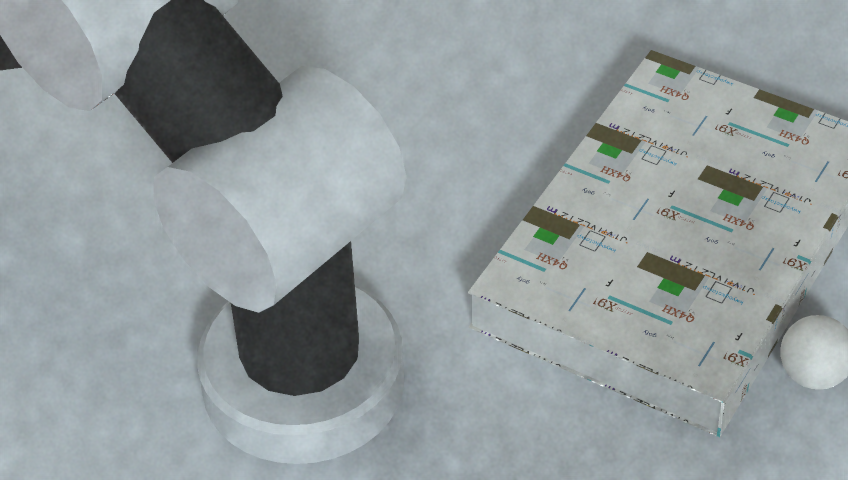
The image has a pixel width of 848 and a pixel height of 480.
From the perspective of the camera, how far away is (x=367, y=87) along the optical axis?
1316mm

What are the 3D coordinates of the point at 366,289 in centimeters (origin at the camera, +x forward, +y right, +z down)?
(119.5, -3.5, 3.0)

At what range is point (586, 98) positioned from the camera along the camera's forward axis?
4.273ft

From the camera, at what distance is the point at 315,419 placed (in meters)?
1.085

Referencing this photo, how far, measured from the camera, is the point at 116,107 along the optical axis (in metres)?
1.310

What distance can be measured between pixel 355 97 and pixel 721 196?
291 millimetres

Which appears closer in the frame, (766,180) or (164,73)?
(164,73)

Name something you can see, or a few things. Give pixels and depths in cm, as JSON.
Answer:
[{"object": "ball", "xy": [816, 352], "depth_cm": 110.4}]

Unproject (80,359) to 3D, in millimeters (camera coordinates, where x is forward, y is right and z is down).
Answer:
(1164, -205, 71)

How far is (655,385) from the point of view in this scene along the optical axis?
1115 millimetres

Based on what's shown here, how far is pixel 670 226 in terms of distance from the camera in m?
1.178

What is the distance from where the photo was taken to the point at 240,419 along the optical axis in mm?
1090

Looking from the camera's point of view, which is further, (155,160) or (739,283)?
(155,160)

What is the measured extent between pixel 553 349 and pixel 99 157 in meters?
0.339

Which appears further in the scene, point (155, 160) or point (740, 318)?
point (155, 160)

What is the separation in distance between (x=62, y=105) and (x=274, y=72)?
14.4cm

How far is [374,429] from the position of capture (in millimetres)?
1110

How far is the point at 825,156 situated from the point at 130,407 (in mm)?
453
